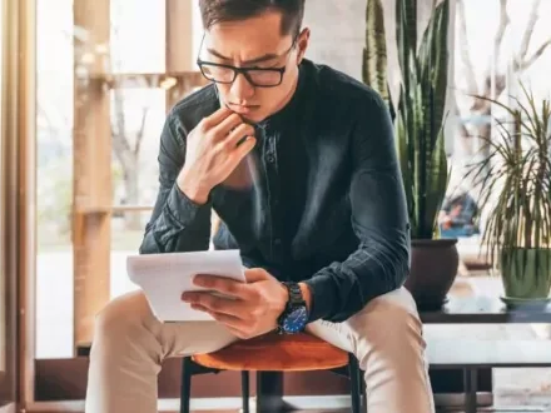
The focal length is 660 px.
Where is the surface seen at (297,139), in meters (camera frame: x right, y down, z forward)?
(0.06, -0.17, 1.67)

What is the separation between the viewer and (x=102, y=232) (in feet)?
8.30

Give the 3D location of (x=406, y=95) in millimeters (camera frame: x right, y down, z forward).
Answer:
(425, -360, 2131)

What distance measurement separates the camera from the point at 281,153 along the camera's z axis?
1.67 metres

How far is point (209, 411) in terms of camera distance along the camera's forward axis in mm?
2461

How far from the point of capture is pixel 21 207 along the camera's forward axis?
2.47 m

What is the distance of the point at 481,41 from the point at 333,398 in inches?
57.5

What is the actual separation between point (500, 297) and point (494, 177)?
0.39 m

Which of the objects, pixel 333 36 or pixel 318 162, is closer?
pixel 318 162

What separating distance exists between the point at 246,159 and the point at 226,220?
0.57 feet

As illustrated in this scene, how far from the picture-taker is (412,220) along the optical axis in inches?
83.4

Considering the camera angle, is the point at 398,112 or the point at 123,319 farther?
the point at 398,112

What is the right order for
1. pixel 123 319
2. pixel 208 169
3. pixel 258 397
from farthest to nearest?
pixel 258 397, pixel 208 169, pixel 123 319

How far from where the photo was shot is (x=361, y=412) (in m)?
1.60

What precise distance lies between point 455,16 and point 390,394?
5.70 ft

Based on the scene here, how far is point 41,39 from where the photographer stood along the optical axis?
2.50 m

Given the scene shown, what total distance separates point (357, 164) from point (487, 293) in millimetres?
1091

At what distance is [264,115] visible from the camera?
1.66 meters

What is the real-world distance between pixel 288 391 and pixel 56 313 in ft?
2.99

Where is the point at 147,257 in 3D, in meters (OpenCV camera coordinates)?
(-0.23, 0.09, 1.22)

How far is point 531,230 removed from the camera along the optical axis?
2.08 meters

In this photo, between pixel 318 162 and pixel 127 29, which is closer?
pixel 318 162

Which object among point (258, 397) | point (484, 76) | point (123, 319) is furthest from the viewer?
point (484, 76)
